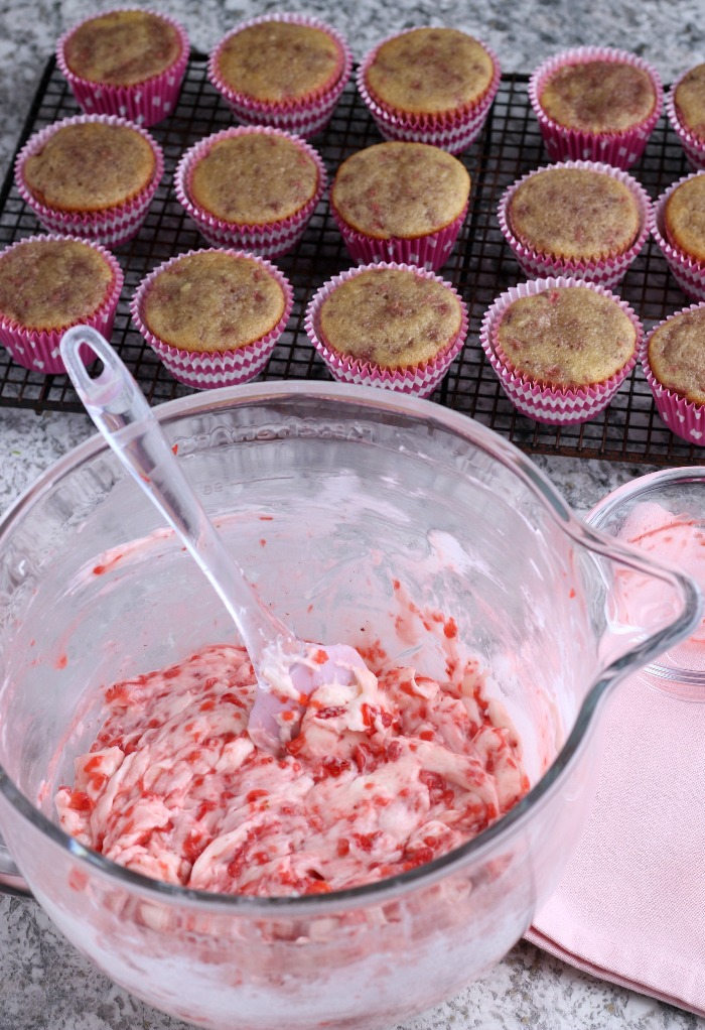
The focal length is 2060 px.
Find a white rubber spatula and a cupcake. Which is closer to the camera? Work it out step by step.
White rubber spatula: pixel (205, 545), depth ≈ 74.9 cm
Cupcake: pixel (388, 328), depth ≈ 97.6 cm
Depths: 74.9 < 97.6
Closer to the camera: white rubber spatula
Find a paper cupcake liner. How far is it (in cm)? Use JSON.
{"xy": [376, 373], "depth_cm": 96.5}
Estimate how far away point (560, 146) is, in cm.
107.6
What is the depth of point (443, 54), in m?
1.10
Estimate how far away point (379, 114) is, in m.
1.08
